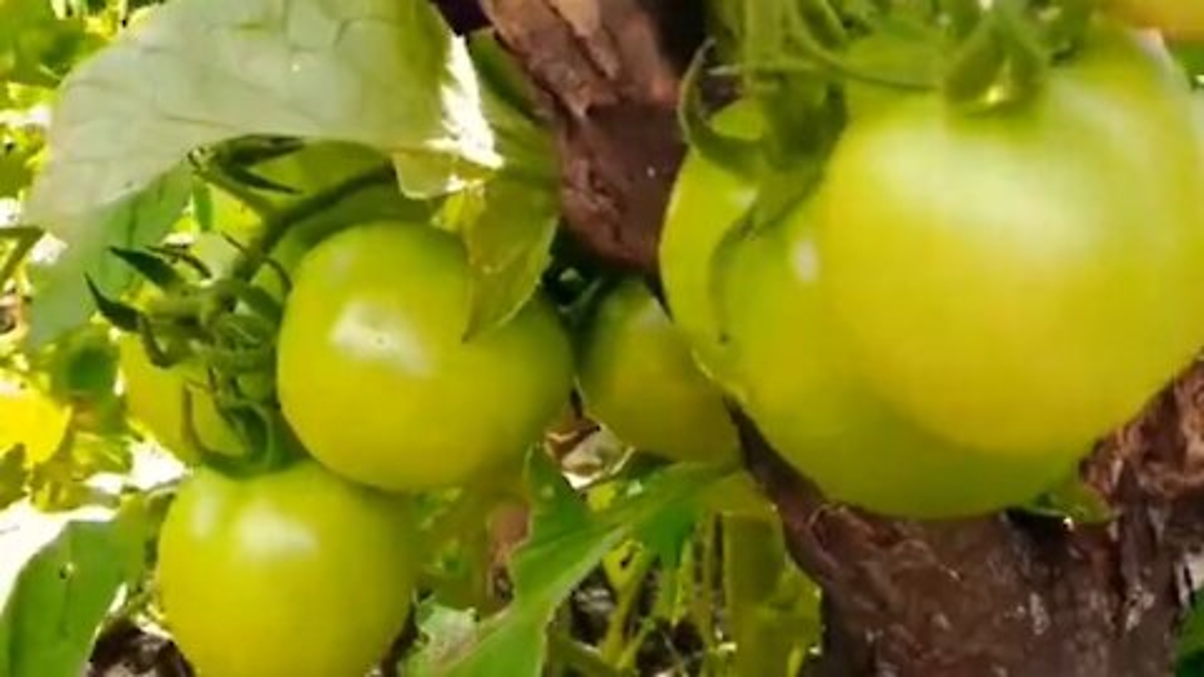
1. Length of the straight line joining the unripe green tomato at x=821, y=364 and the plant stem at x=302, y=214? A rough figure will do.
19 centimeters
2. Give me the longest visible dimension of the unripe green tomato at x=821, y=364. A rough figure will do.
7 centimeters
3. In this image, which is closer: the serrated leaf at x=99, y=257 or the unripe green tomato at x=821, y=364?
the unripe green tomato
